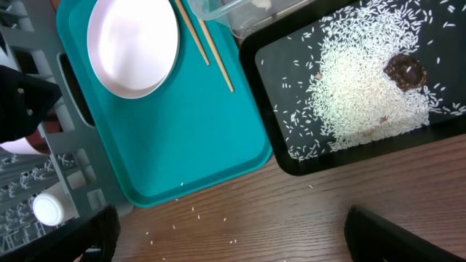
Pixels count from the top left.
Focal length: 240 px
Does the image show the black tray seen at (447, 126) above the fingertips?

Yes.

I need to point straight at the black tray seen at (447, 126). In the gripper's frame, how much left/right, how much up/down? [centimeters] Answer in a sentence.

The alignment correction needed for the black tray seen at (447, 126) in the tool frame is 24 cm right and 3 cm down.

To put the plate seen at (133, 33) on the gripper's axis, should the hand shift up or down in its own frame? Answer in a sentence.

In the gripper's frame, the vertical direction toward the plate seen at (133, 33) is up.

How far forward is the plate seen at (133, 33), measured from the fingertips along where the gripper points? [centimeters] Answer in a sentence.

To be level with the plate seen at (133, 33), the gripper must still advance 35 cm.

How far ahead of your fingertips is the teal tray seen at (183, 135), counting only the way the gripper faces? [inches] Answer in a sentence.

Projected onto the approach axis, the distance from the fingertips to the teal tray seen at (183, 135) comes to 11 in.

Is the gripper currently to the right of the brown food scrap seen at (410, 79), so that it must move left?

No.

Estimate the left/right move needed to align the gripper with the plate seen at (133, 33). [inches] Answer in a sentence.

The left-right offset of the plate seen at (133, 33) with respect to the end effector is 7 in left.

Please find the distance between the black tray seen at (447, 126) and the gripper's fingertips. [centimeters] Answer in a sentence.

The gap between the jaw tips and the black tray seen at (447, 126) is about 29 cm.

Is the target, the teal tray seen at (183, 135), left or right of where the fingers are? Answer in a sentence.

The teal tray seen at (183, 135) is positioned to the gripper's left.

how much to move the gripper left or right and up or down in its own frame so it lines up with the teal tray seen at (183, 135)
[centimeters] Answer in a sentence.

The sideways and vertical offset from the gripper's axis to the teal tray seen at (183, 135) is 8 cm left and 10 cm down.

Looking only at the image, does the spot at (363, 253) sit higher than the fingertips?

No.

